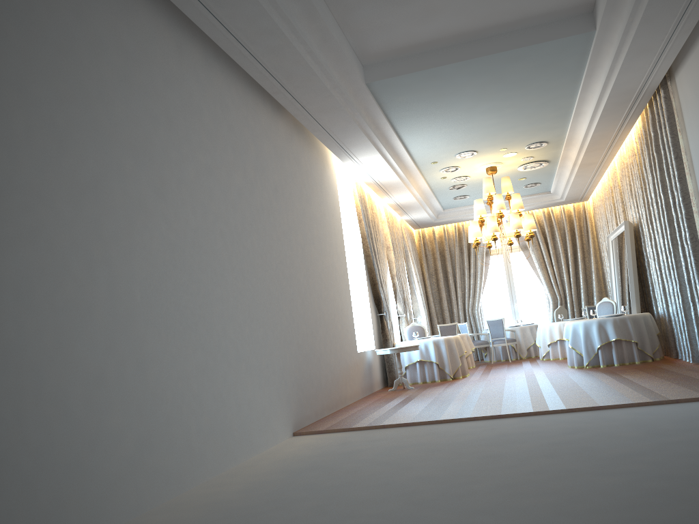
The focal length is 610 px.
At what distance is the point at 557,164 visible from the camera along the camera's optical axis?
533 inches

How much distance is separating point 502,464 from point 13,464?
309cm

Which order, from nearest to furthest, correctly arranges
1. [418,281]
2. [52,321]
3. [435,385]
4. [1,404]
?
[1,404] < [52,321] < [435,385] < [418,281]

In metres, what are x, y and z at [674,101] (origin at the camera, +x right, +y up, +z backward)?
(4.72, 2.34, -8.80)

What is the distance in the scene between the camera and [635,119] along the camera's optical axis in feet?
33.4

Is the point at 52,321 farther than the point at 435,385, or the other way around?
the point at 435,385

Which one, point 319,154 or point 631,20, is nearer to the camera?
point 631,20

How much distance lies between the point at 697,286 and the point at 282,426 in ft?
20.2

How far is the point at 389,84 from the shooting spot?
26.9 feet

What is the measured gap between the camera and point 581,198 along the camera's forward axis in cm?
1657

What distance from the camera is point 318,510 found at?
3703mm

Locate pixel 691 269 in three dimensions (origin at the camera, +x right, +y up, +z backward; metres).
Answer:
(4.98, -0.11, -8.83)

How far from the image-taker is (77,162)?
4067 mm

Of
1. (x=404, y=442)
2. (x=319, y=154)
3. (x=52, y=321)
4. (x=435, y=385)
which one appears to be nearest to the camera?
(x=52, y=321)

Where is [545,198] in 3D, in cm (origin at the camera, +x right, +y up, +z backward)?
(536, 175, -1658)

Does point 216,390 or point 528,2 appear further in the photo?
point 528,2

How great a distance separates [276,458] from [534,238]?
13.3 m

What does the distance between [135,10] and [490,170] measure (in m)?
9.16

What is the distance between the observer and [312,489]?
14.0ft

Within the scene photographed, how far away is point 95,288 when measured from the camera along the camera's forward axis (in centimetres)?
405

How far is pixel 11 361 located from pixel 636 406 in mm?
5594

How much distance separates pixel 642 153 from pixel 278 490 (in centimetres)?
923

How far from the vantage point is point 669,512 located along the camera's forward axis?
2.90m
